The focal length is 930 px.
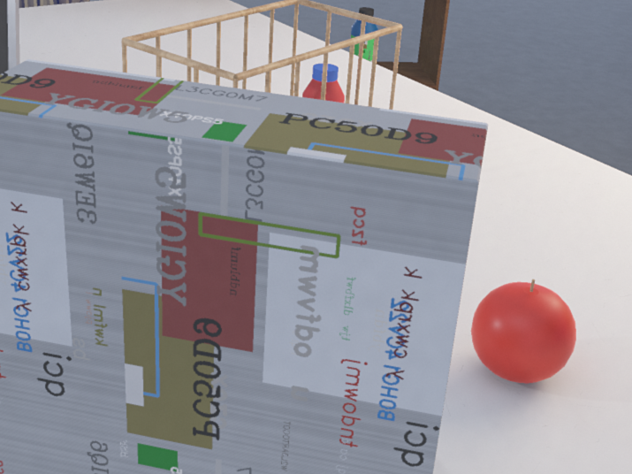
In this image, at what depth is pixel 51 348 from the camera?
1.274 feet

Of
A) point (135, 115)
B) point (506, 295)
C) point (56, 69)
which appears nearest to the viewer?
point (135, 115)

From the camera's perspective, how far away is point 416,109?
129.1 centimetres

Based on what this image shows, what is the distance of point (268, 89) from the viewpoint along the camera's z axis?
0.906m

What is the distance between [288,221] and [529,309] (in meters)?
0.406

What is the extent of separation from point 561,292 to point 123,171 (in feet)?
2.001

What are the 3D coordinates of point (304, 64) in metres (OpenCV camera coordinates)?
(-0.018, -0.269, 1.441)

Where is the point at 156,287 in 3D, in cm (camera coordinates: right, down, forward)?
(-6.2, 2.0, 36.3)

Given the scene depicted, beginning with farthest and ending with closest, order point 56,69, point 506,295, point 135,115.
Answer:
point 506,295, point 56,69, point 135,115

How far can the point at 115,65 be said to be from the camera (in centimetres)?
137.1

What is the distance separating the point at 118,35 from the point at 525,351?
1030 mm

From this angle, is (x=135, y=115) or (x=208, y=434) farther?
(x=208, y=434)

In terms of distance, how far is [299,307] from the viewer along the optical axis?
35.2 centimetres

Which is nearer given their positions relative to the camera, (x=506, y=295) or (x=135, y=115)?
(x=135, y=115)

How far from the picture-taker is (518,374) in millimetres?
707

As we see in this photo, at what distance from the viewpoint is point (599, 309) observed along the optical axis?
2.768ft

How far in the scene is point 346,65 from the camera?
1447 millimetres

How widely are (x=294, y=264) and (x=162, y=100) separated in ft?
0.277

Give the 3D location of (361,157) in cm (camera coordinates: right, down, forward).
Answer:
(1.6, -2.8, 32.5)

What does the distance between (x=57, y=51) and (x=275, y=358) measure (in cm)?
116.1

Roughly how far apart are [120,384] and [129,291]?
46 mm

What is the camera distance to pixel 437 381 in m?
0.354
